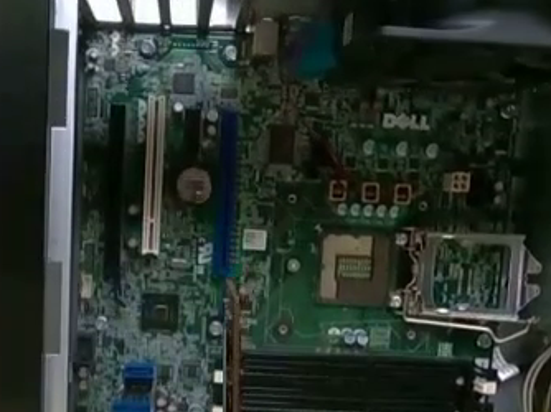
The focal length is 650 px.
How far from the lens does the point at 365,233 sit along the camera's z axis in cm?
38.3

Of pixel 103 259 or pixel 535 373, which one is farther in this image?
pixel 535 373

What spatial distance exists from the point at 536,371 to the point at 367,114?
7.10 inches

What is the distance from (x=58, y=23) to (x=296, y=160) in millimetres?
188

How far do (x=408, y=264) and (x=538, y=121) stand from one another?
0.347ft

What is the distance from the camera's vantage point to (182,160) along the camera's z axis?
36.5 centimetres

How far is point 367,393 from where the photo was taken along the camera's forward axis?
0.379 meters

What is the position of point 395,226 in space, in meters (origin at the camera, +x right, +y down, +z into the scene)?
(0.067, 0.013, 0.385)

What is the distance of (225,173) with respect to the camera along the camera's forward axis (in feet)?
1.201

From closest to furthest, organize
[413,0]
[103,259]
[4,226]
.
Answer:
[4,226]
[413,0]
[103,259]

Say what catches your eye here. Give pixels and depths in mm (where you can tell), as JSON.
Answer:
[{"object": "ram", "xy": [231, 360]}, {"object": "processor socket", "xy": [357, 266], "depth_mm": 383}]

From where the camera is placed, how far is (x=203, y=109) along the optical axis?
1.210 feet

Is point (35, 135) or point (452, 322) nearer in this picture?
point (35, 135)

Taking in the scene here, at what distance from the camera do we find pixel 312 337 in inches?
14.94

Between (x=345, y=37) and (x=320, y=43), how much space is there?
0.148 ft

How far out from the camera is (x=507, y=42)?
245 mm

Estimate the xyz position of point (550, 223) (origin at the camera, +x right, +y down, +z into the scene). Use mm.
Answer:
(144, 10, 368)

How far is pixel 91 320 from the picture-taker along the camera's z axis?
1.183ft
